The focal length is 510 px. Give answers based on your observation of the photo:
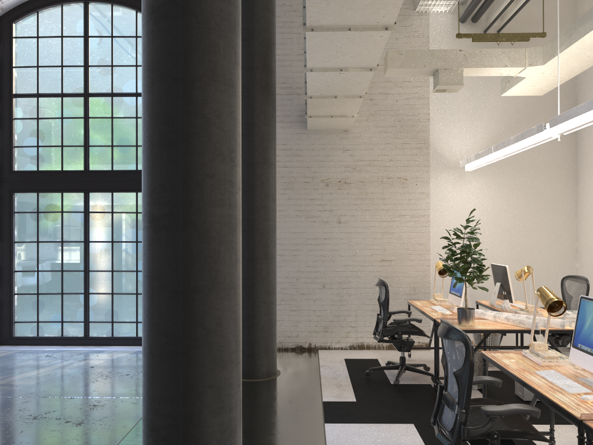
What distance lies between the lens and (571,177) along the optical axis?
6.95 meters

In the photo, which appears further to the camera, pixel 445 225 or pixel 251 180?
pixel 445 225

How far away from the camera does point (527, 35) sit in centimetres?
673

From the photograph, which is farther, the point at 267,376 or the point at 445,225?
the point at 445,225

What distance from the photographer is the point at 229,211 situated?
2.64 m

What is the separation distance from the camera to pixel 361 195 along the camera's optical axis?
7.01m

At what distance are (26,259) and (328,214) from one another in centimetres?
441

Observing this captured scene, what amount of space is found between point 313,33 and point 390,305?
14.1 feet

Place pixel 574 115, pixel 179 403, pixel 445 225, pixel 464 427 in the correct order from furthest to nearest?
pixel 445 225, pixel 574 115, pixel 464 427, pixel 179 403

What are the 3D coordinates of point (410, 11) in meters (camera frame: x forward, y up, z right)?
(7.01, 2.98, 1.55)

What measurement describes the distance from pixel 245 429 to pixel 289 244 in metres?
3.20

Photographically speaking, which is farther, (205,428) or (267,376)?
(267,376)

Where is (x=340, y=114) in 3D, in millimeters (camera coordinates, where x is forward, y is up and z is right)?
(6091, 1375, 519)

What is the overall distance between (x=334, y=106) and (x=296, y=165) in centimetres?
150

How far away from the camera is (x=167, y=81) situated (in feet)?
8.33

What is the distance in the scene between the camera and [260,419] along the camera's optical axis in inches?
174

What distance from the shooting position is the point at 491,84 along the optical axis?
6.98 metres

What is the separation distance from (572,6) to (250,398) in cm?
658

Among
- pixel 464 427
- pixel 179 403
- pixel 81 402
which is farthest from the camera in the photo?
pixel 81 402

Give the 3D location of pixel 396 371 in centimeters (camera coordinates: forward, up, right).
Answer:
(593, -162, 115)

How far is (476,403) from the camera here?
3.22 metres

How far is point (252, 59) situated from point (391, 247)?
308 cm

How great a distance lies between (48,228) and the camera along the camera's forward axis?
7431 millimetres
